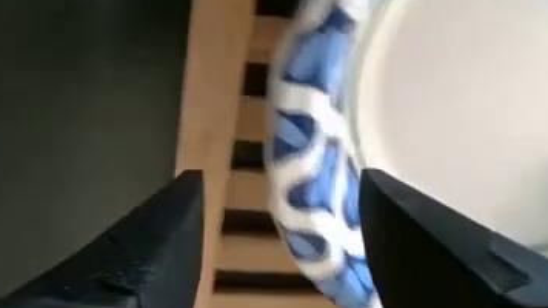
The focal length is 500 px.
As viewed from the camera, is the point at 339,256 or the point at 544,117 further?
the point at 544,117

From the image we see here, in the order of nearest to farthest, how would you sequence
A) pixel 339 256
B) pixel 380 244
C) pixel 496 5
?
pixel 380 244 → pixel 339 256 → pixel 496 5

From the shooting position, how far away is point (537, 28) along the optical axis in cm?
16.6

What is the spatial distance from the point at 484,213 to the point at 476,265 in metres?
0.133

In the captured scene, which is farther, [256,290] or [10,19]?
[256,290]

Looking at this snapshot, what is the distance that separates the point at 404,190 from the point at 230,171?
0.086 m

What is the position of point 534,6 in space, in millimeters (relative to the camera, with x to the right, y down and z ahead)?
(85, -48, 163)

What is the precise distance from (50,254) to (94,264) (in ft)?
0.421

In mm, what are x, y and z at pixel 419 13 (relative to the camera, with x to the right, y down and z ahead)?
(46, -45, 158)

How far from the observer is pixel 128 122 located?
0.162 m

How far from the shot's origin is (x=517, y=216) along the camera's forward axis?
191 mm

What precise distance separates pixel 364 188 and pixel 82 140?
0.101 metres

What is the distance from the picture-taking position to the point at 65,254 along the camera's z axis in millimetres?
180

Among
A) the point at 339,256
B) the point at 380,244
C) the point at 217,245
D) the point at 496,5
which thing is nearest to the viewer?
the point at 380,244

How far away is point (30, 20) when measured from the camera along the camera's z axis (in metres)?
0.143

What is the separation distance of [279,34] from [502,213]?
0.108 metres

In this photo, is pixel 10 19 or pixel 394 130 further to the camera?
pixel 394 130

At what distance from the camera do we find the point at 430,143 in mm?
179

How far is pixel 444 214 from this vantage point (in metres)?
0.085

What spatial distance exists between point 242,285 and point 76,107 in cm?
9.3

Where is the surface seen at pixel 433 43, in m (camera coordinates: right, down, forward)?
(0.052, -0.036, 0.163)

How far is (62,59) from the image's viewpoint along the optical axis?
150 mm

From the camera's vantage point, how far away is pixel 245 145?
17.1 centimetres
